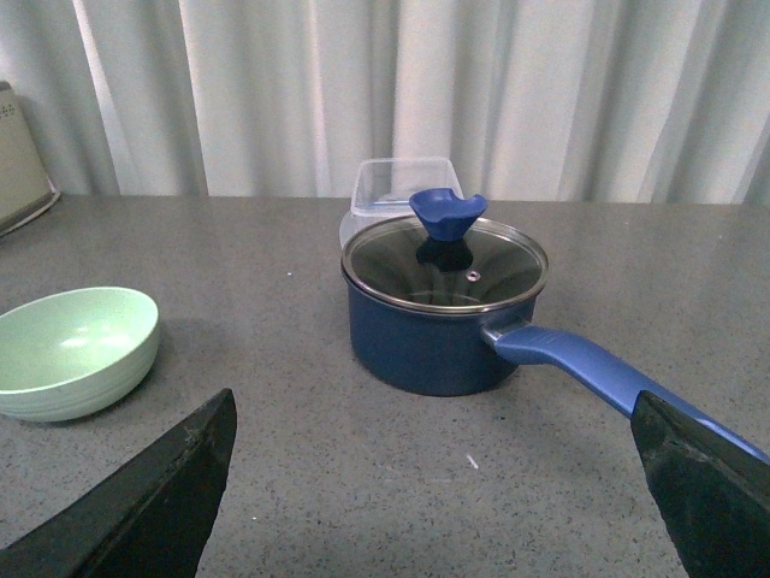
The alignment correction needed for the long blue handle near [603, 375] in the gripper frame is 4.2in to the right and 3.7in down.
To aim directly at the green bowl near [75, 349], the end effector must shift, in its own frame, down.
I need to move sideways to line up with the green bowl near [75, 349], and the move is 10.8in to the left.
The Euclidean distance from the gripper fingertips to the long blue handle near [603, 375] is 7.4in.
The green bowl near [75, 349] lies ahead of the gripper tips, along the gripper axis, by 9.9in.
